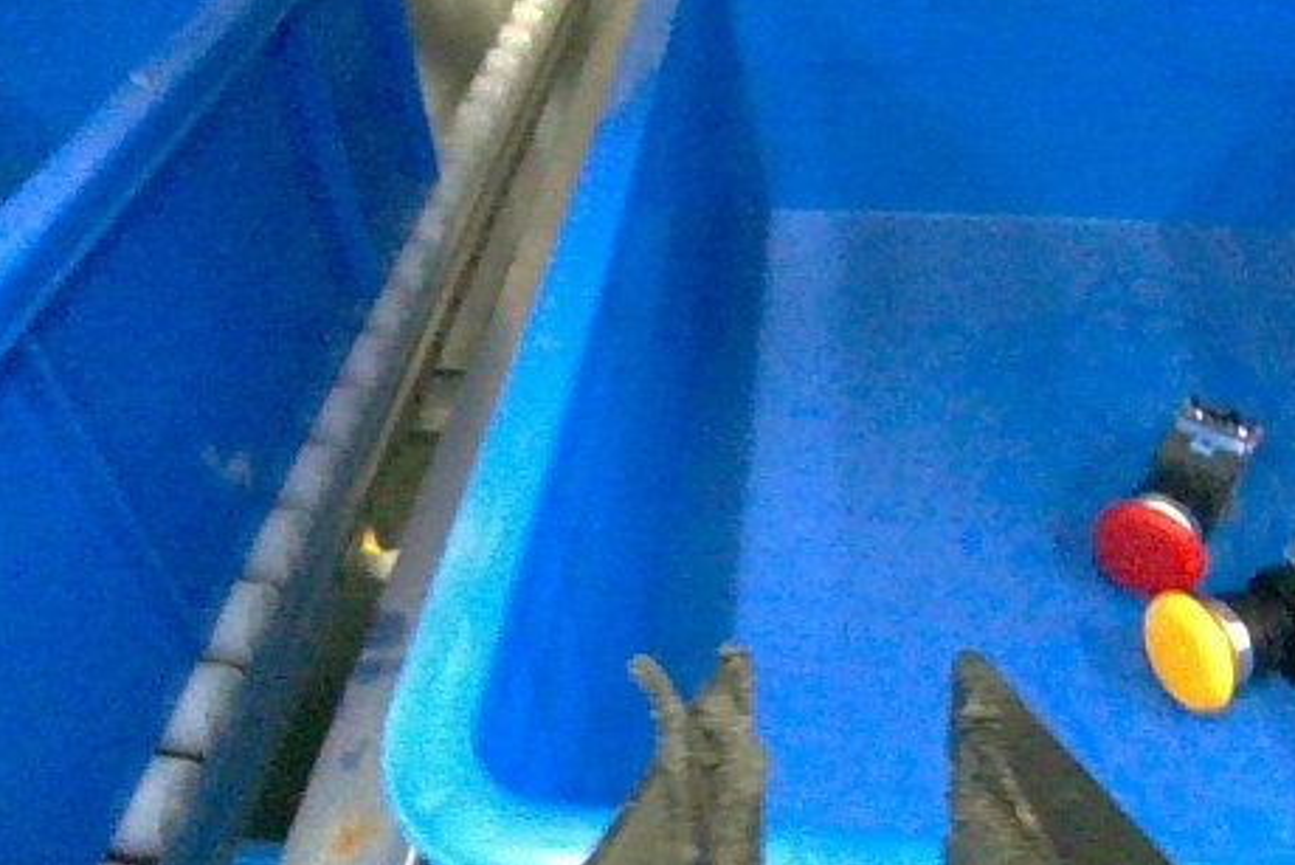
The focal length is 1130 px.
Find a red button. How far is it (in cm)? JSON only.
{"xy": [1150, 548], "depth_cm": 37.3}
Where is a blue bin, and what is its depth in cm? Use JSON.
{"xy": [150, 159], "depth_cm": 32.0}
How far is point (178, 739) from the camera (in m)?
0.37
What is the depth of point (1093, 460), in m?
0.45
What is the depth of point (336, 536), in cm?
45.4
